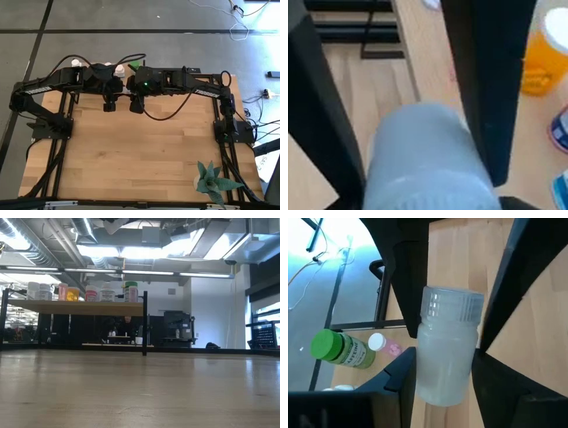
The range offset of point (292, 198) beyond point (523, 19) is 330mm.
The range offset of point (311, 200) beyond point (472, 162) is 328mm.
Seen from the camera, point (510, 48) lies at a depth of 100mm.
